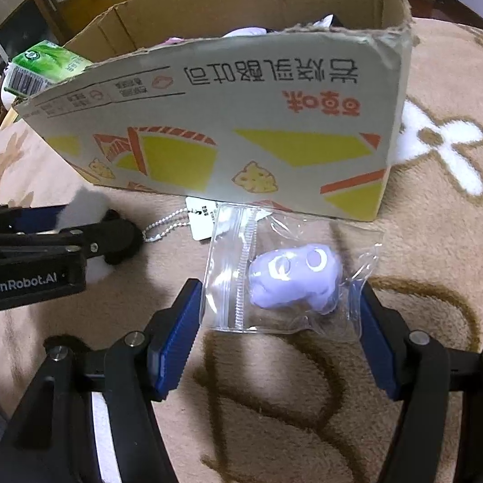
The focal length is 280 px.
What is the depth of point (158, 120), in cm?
10.8
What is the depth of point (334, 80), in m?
0.073
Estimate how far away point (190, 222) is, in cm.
16.9
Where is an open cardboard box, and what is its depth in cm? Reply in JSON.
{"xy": [233, 116], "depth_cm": 9.8}
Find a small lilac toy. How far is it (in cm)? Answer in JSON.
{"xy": [296, 278], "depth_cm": 12.3}
